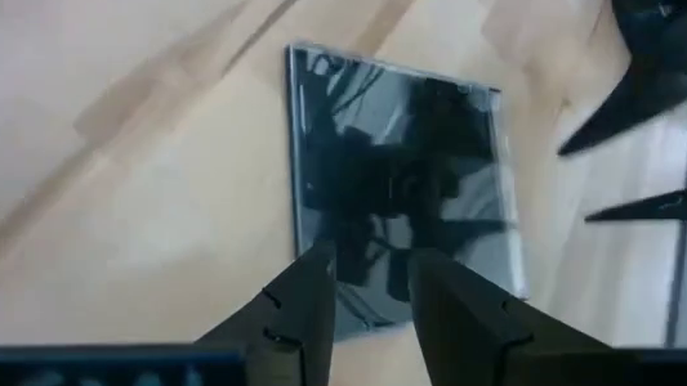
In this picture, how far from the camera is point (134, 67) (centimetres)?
15.6 centimeters or so.
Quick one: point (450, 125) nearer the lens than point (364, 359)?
nope
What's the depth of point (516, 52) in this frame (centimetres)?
Roughly 32.1 centimeters from the viewpoint.
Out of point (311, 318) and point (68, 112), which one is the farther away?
Point (68, 112), by depth.
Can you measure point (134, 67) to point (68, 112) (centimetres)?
Looks like 2.9 centimeters.
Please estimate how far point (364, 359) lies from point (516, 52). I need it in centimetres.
It comes to 25.6 centimeters.
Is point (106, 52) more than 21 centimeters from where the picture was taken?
nope
